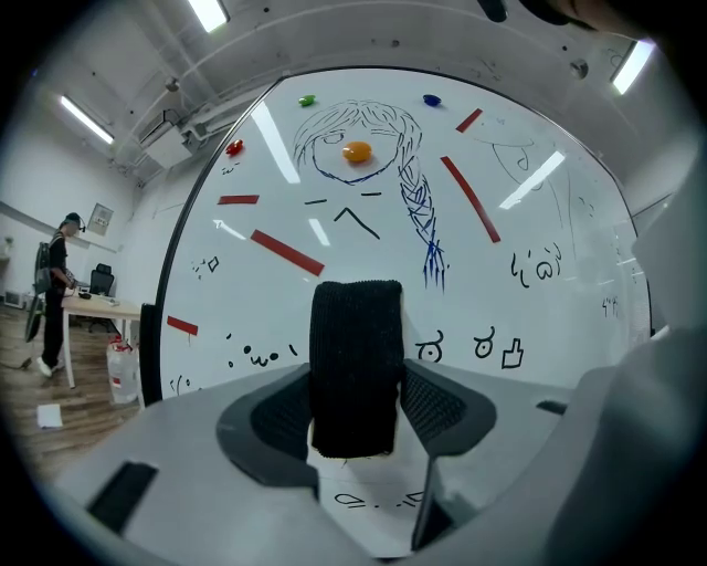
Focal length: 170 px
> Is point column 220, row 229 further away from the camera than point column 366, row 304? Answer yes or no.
yes
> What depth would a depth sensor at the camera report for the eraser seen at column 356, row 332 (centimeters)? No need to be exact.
10 cm
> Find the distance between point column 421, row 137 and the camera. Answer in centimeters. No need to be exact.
15 cm
